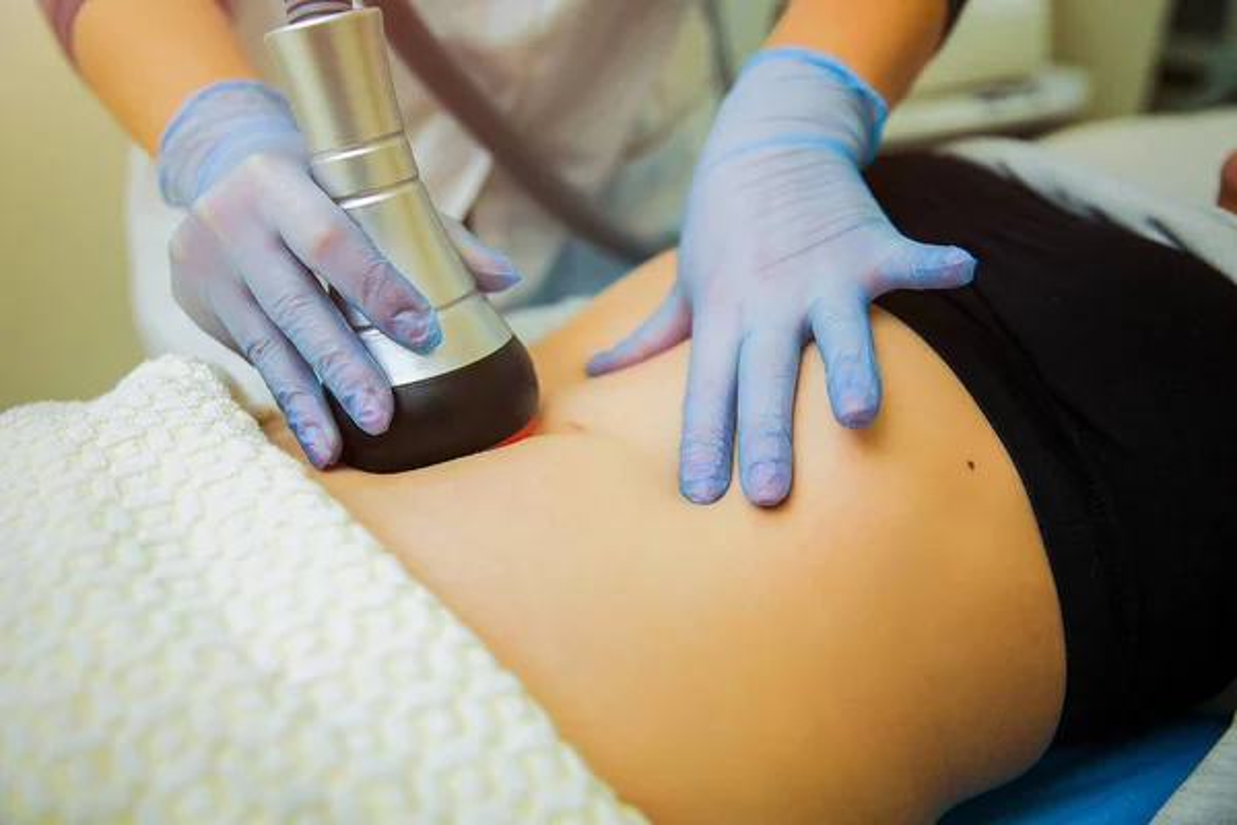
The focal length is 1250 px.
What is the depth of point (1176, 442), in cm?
49.1
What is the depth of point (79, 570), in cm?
39.1
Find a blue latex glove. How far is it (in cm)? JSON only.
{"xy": [780, 271], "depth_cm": 54.8}
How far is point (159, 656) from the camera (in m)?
0.376
